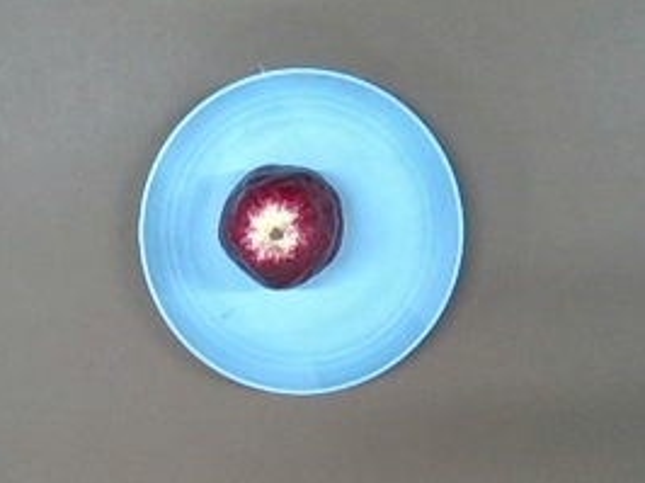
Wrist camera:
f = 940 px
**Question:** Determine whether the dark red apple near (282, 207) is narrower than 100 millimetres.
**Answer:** Yes.

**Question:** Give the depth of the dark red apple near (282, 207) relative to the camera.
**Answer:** Roughly 515 millimetres.

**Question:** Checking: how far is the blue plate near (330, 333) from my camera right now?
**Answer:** Roughly 602 millimetres.

